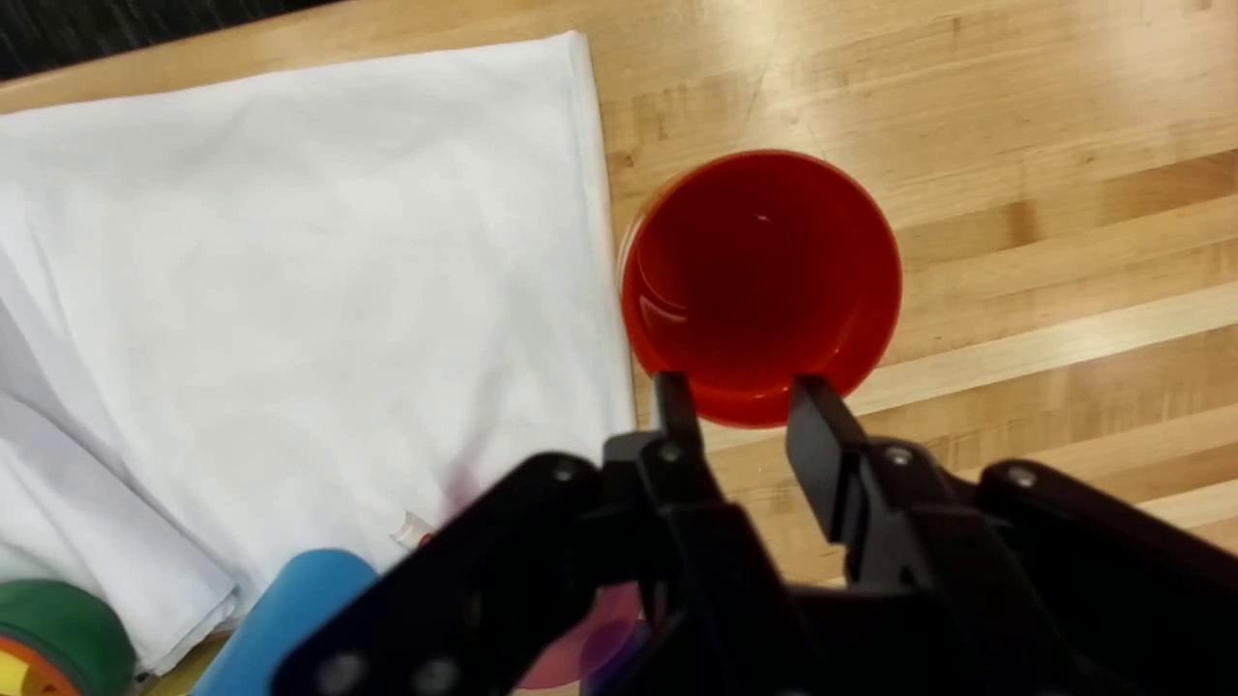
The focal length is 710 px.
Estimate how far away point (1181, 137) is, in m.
0.407
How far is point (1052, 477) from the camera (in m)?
0.118
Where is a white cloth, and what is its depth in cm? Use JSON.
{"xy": [307, 298], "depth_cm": 38.4}
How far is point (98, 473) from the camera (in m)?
0.385
